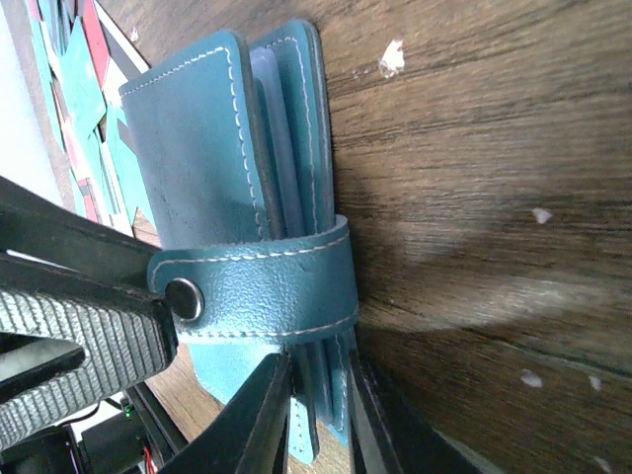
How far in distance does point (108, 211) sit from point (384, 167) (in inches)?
11.28

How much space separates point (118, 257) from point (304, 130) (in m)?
0.053

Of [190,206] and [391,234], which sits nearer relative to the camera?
[391,234]

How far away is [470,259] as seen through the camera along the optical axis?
65 mm

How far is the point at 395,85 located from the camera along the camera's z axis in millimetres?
67

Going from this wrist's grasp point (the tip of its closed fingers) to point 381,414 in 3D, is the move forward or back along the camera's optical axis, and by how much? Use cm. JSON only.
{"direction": "back", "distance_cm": 3.1}

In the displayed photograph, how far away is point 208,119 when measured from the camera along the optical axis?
85mm

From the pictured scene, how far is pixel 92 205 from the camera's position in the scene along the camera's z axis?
0.363 metres

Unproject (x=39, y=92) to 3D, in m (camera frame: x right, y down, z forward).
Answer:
(-0.331, -0.174, 0.460)

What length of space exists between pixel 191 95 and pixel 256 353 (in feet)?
0.215

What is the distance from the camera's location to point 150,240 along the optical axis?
0.227 m

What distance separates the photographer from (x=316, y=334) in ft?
0.252

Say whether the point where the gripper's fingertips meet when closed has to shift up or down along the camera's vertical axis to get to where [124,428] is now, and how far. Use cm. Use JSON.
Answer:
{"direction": "down", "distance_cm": 18.6}

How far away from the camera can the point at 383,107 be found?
7.1 centimetres

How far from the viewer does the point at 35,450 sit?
15.19 inches

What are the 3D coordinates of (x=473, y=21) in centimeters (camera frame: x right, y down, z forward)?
(2.3, -3.1, 5.4)

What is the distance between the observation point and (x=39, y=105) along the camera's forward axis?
1.637ft

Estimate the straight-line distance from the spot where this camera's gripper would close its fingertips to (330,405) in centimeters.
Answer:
0.9

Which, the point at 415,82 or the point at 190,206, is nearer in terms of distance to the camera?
the point at 415,82

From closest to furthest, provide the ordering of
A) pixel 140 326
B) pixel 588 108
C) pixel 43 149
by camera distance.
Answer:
pixel 588 108, pixel 140 326, pixel 43 149

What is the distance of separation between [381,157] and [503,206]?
25 mm

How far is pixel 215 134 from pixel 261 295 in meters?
0.037

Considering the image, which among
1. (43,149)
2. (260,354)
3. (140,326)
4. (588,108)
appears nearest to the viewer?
(588,108)

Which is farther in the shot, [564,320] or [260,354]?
[260,354]

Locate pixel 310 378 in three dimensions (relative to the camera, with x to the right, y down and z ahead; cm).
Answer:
(-0.1, 3.4, 9.3)

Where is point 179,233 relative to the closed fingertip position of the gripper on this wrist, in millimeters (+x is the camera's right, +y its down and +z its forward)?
(-42, -35, 19)
